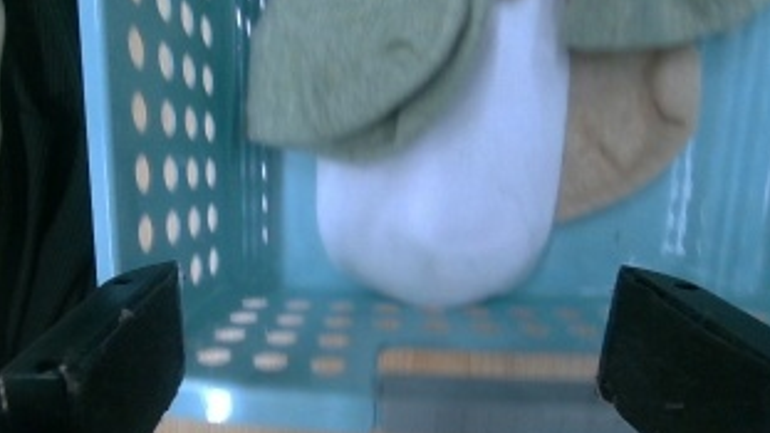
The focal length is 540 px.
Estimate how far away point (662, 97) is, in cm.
17.1
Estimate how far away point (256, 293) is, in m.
0.195
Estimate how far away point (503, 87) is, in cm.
16.8
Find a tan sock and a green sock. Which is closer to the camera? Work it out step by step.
Tan sock: at (627, 115), depth ≈ 17.6 cm
Green sock: at (360, 58), depth ≈ 15.5 cm
Depths: 15.5 < 17.6
Closer: green sock
